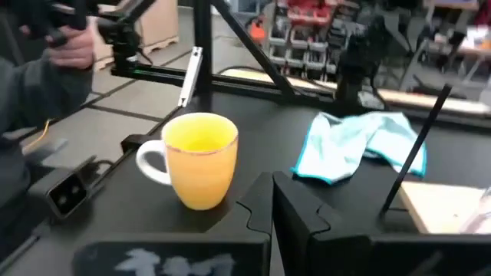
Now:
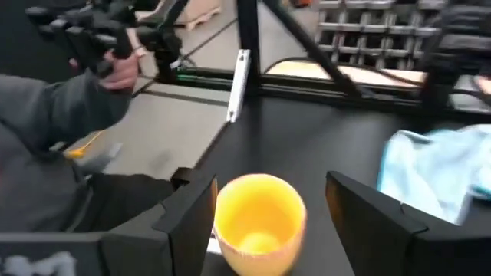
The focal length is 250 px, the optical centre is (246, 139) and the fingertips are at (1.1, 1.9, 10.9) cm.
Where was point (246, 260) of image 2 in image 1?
[188, 157]
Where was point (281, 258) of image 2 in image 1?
[217, 159]
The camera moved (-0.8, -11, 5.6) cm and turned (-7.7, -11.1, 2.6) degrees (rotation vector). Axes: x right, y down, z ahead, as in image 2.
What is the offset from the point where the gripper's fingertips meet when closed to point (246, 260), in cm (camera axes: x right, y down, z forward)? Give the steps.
Match in image 1: (188, 157)
Lens distortion: small
Corrected for the turn = (188, 157) rotated by (7.7, 11.1, -2.6) degrees = (238, 125)
Disparity in y = 125 - 260 = -135 px
Pixels from centre = 125 - 139 = -14 px
Depth = (focal length · move down - pixels from centre · move ahead) / disparity = (250 · (-11) - (-14) · 5.6) / (-135) = (-2750 - (-78.4)) / (-135) = -2671.6 / (-135) = 19.8 cm
Right of the camera = (x - centre x) · depth / focal length = (246 - 246) · 19.8 / 250 = 0.0 cm
Down from the camera = (y - centre y) · depth / focal length = (260 - 139) · 19.8 / 250 = 9.6 cm
From the fingertips = (right, down, depth) - fingertips = (0.0, 9.6, 19.8) - (1.1, 1.9, 10.9) = (-1.1, 7.7, 8.9) cm
Would the fingertips close on that exact spot? no
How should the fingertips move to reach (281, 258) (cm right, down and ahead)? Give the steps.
Match in image 1: (217, 159)
Lens distortion: small
Corrected for the turn = (217, 159) rotated by (7.7, 11.1, -2.6) degrees = (266, 125)
Disparity in y = 125 - 258 = -133 px
Pixels from centre = 125 - 139 = -14 px
Depth = (focal length · move down - pixels from centre · move ahead) / disparity = (250 · (-11) - (-14) · 5.6) / (-133) = (-2750 - (-78.4)) / (-133) = -2671.6 / (-133) = 20.1 cm
Right of the camera = (x - centre x) · depth / focal length = (281 - 246) · 20.1 / 250 = 2.8 cm
Down from the camera = (y - centre y) · depth / focal length = (258 - 139) · 20.1 / 250 = 9.6 cm
From the fingertips = (right, down, depth) - fingertips = (2.8, 9.6, 20.1) - (1.1, 1.9, 10.9) = (1.7, 7.7, 9.2) cm
Would the fingertips close on that exact spot? no
